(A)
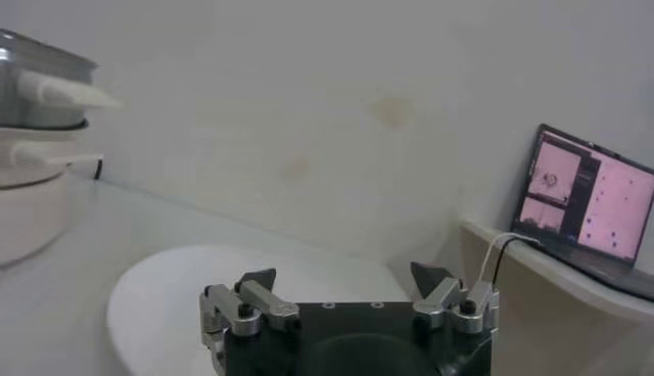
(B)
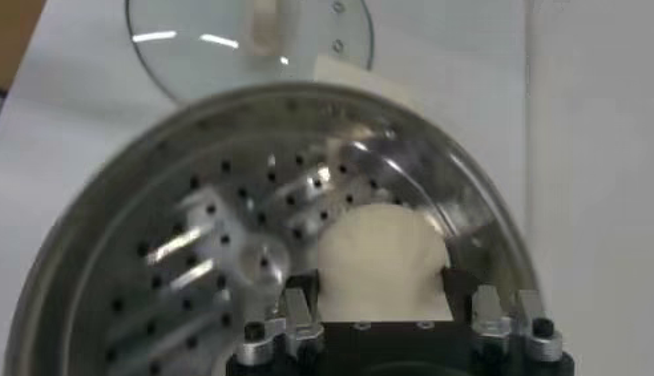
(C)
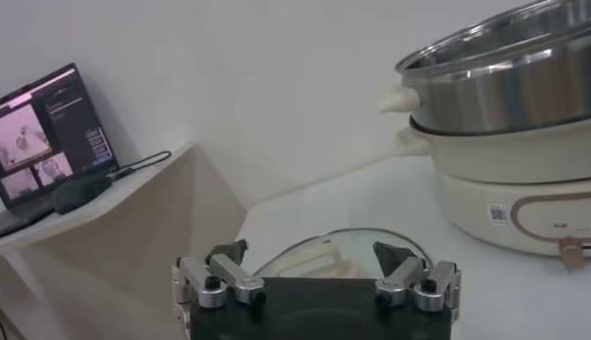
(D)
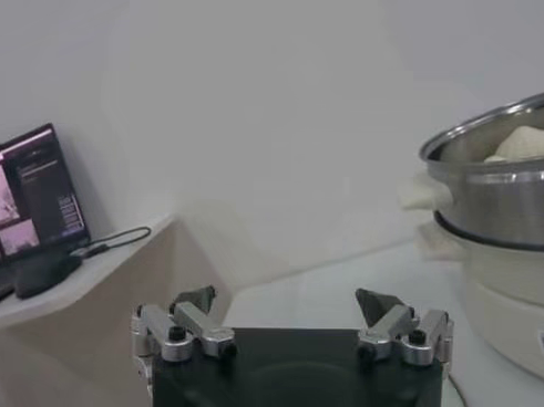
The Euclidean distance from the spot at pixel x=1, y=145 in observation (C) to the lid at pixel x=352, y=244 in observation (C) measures 0.884 metres.
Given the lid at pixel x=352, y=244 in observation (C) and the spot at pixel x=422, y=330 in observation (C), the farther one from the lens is the lid at pixel x=352, y=244 in observation (C).
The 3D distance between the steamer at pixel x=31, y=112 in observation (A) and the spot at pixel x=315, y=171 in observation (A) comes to 0.477 metres.
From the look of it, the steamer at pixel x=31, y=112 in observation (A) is 0.298 metres from the camera.
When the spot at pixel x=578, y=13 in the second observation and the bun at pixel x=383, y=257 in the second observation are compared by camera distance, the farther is the spot at pixel x=578, y=13 in the second observation.
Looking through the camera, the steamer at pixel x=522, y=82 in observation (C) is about 0.259 metres away.
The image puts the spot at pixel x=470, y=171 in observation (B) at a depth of 0.302 metres.
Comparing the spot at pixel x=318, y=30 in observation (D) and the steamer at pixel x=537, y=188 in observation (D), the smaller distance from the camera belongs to the steamer at pixel x=537, y=188 in observation (D).
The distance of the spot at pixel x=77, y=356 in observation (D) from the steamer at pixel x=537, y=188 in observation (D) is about 1.028 metres.
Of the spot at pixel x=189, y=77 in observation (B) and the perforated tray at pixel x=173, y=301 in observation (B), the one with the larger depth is the spot at pixel x=189, y=77 in observation (B).
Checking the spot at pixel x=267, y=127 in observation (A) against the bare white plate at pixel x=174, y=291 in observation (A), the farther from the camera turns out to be the spot at pixel x=267, y=127 in observation (A).
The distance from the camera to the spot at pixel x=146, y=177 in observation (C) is 0.577 metres.
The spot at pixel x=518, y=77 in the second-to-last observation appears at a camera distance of 0.259 metres.
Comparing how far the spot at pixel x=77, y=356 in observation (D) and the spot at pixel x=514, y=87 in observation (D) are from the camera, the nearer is the spot at pixel x=514, y=87 in observation (D).
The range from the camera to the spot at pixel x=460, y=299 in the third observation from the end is 0.204 metres.
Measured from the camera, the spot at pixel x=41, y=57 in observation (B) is 0.459 metres away.
